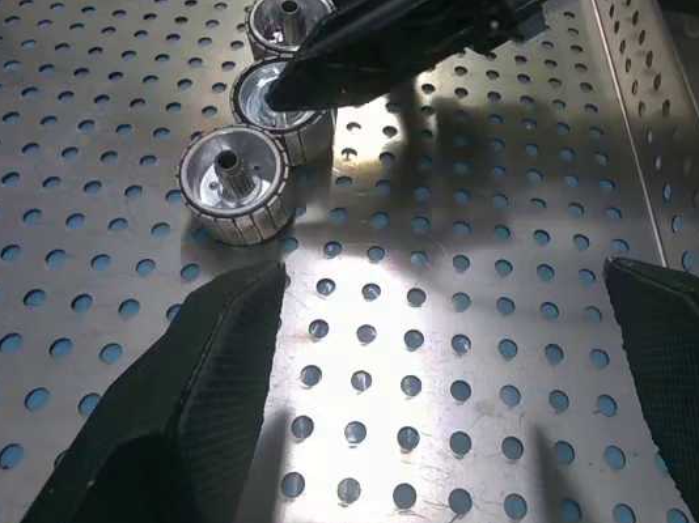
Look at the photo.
Question: Confirm or deny: the metal roller at pixel x=234, y=170 is wider than 2 cm.
A. No
B. Yes
Answer: B.

Question: how far away is the metal roller at pixel x=234, y=170 from the camera in this shot
A. 9.7 cm
B. 26.0 cm
C. 15.8 cm
Answer: C.

